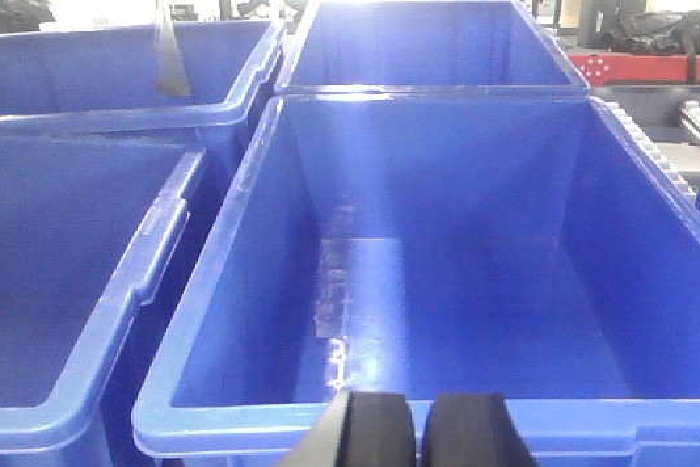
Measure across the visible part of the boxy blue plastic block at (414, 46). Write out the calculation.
True size ≈ 34.1 cm
Edges: (293, 46), (559, 47)
Size in pixels = √((559 − 293)² + (47 − 46)²) = 266 px
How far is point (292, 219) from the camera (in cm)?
64.8
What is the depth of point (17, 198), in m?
0.600
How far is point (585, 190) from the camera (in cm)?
67.7
